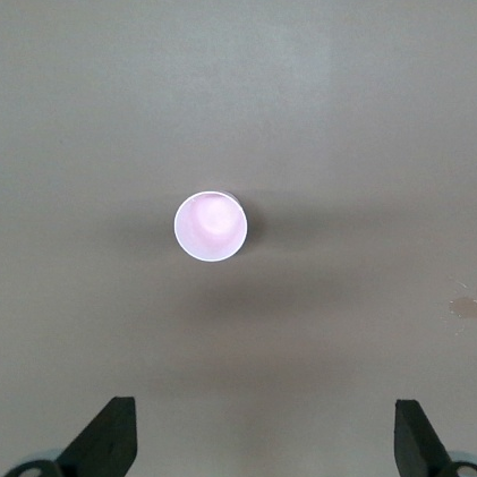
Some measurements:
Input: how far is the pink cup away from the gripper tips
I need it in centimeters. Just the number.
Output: 39.5
